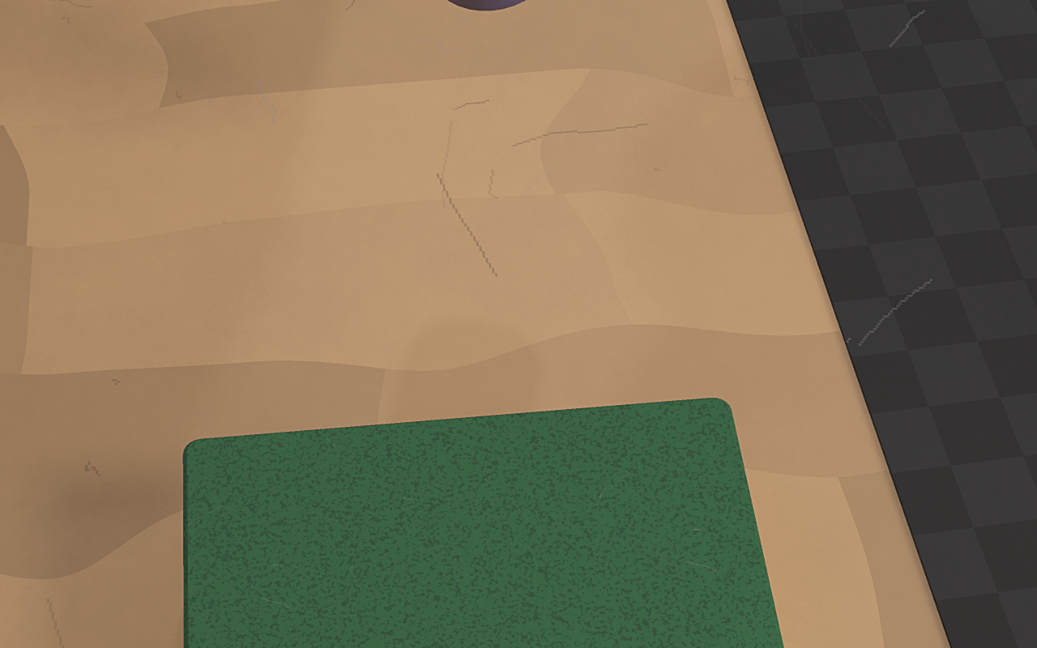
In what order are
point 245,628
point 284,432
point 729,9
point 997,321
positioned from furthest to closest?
point 729,9 → point 997,321 → point 284,432 → point 245,628

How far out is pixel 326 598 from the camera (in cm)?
40.2

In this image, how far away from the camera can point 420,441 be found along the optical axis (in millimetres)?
426

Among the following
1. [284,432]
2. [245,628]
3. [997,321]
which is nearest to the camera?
[245,628]

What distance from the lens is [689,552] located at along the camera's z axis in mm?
409

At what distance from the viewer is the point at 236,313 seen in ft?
1.611

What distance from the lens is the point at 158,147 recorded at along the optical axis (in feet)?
1.729

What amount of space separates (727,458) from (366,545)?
7.6cm

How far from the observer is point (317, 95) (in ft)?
1.771

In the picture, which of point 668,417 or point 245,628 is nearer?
point 245,628

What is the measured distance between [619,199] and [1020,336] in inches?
4.05

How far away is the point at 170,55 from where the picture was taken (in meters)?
0.549

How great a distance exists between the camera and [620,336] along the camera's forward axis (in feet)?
1.599

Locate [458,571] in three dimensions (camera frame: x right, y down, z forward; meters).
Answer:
(-0.012, 0.048, 0.406)

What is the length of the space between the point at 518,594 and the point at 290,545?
0.046 m

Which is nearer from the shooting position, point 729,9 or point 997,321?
point 997,321

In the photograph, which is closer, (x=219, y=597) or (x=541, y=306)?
(x=219, y=597)

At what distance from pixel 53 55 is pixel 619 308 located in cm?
17.1

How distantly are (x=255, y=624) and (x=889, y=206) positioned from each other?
20.3 centimetres

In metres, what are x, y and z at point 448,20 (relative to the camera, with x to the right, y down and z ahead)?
(-0.019, -0.082, 0.559)

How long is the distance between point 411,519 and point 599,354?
0.087 m

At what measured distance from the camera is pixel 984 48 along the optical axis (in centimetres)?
55.2

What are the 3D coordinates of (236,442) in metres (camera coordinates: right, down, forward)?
(-0.058, 0.024, 0.426)
